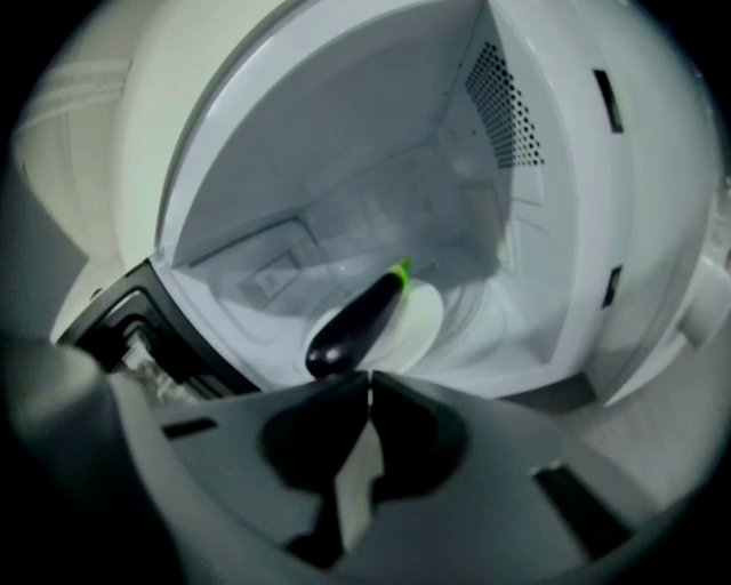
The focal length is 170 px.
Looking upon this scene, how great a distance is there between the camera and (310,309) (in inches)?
11.21

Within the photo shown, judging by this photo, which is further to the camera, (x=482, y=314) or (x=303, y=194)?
(x=303, y=194)

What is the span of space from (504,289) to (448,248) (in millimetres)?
129

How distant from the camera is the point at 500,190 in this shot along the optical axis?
0.276ft

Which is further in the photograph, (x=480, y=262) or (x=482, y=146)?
(x=480, y=262)

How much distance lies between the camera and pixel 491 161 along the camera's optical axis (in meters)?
0.08

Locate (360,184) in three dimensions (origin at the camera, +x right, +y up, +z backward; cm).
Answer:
(-1.4, 17.2, -25.7)

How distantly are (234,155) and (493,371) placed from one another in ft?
0.81

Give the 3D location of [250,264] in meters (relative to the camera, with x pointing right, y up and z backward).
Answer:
(-0.169, 0.036, -0.217)

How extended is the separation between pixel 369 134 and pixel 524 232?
0.20 metres

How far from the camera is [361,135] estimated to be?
164mm

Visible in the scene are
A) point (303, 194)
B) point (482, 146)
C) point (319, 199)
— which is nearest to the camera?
point (482, 146)

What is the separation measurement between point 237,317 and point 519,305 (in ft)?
0.93

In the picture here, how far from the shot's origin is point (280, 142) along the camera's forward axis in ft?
0.39

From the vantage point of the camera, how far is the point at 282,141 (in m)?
0.12

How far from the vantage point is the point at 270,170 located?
148 mm

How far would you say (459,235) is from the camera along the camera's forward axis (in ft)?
0.82
